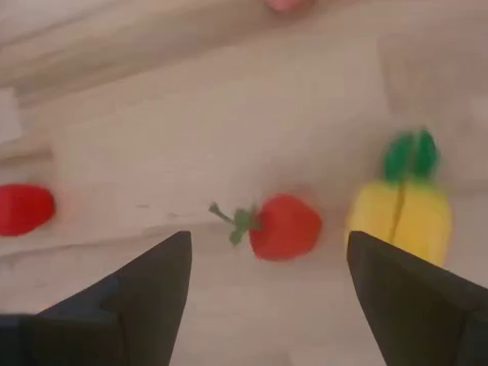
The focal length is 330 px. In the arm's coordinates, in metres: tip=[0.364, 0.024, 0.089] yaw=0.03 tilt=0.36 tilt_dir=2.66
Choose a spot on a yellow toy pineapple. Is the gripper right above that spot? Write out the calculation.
Yellow toy pineapple: at (401, 212)
Spot straight below the gripper: (312, 185)
Offset right in the image ≈ 0.047 m
Offset up in the image ≈ -0.003 m
Image right, in the arm's axes = (cos(yaw), sin(yaw)) = (cos(0.03), sin(0.03)) = (1.000, 0.030)
Image up, in the arm's axes = (-sin(yaw), cos(yaw)) = (-0.030, 1.000)
Move = offset right × image right + offset up × image up = 0.047 × (1.000, 0.030) + (-0.003) × (-0.030, 1.000) = (0.047, -0.002) m
New position = tip + move = (0.364, 0.024) + (0.047, -0.002) = (0.411, 0.022) m
Length of the move = √(0.047² + (-0.002)²) = 0.047 m
Lined up (within 0.02 m)? 0.047 ≥ 0.02, so no
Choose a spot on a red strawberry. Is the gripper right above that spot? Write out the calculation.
Red strawberry: at (283, 228)
Spot straight below the gripper: (312, 185)
Offset right in the image ≈ -0.011 m
Offset up in the image ≈ -0.020 m
Image right, in the arm's axes = (cos(yaw), sin(yaw)) = (cos(0.03), sin(0.03)) = (1.000, 0.030)
Image up, in the arm's axes = (-sin(yaw), cos(yaw)) = (-0.030, 1.000)
Move = offset right × image right + offset up × image up = -0.011 × (1.000, 0.030) + (-0.020) × (-0.030, 1.000) = (-0.010, -0.020) m
New position = tip + move = (0.364, 0.024) + (-0.010, -0.020) = (0.354, 0.004) m
Length of the move = √((-0.010)² + (-0.020)²) = 0.022 m
Lined up (within 0.02 m)? 0.022 ≥ 0.02, so no
